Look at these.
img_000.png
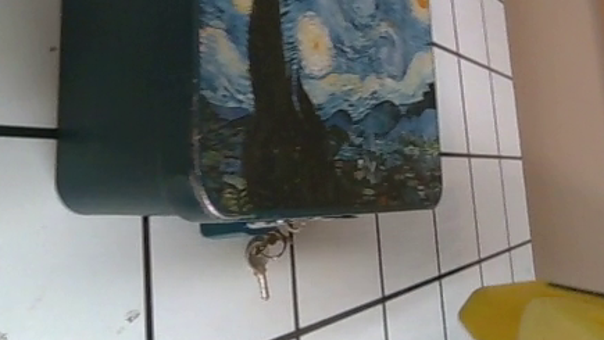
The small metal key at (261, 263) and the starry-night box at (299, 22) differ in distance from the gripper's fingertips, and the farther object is the small metal key.
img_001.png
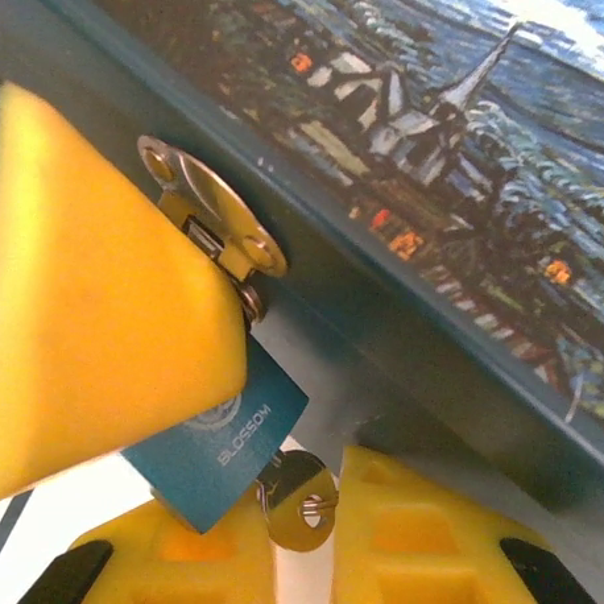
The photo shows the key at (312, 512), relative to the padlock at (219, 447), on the right.
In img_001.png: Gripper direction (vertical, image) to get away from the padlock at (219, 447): down.
